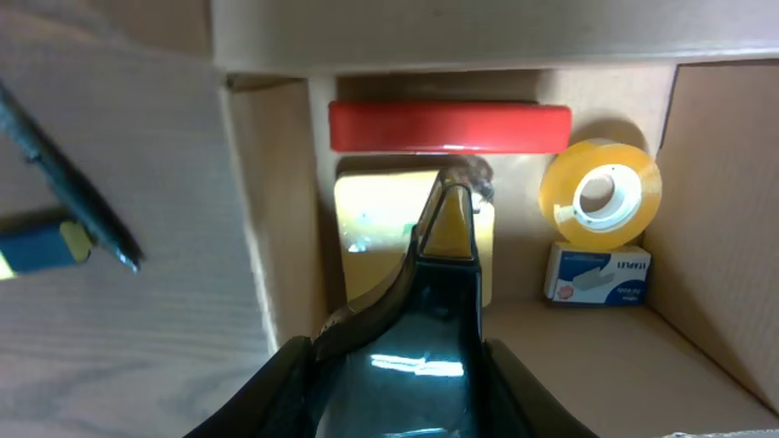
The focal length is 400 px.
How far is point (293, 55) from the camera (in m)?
0.10
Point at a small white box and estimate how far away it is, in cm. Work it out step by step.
Pixel: (593, 278)
Opposite edges: (546, 271), (646, 278)
Size in pixels = sqrt((646 - 546)**2 + (278 - 271)**2) = 100 px
Actual size ~ 5.5 cm
Distance = focal length * actual size / size in pixels = 400 * 5.5 / 100 = 22.0 cm
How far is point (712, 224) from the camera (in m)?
0.18
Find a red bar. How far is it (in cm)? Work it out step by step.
Pixel: (453, 128)
Opposite edges: (330, 127), (570, 129)
Size in pixels = sqrt((570 - 330)**2 + (129 - 127)**2) = 240 px
Actual size ~ 10.0 cm
Distance = focal length * actual size / size in pixels = 400 * 10.0 / 240 = 16.7 cm
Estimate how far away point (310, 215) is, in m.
0.18
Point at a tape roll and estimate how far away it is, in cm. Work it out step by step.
Pixel: (599, 158)
Opposite edges: (543, 181), (657, 209)
Size in pixels = sqrt((657 - 543)**2 + (209 - 181)**2) = 117 px
Actual size ~ 5.8 cm
Distance = focal length * actual size / size in pixels = 400 * 5.8 / 117 = 19.8 cm
